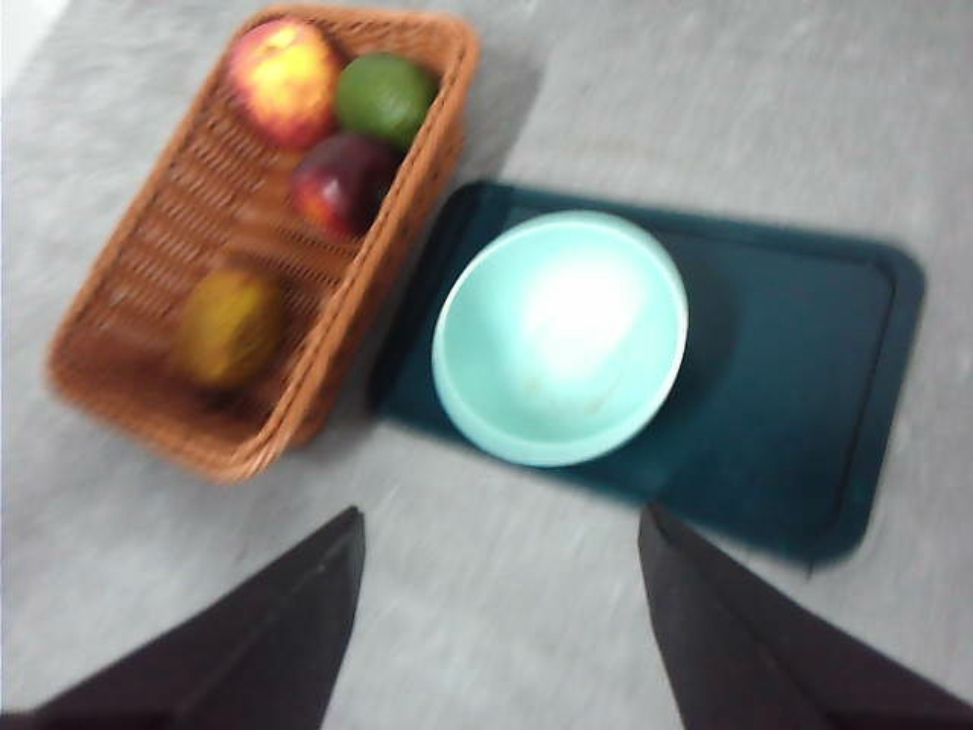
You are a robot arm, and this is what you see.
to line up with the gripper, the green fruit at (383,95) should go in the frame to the right.
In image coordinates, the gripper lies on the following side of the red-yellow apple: right.
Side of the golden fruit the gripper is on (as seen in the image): right
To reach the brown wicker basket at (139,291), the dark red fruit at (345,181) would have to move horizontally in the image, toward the left.
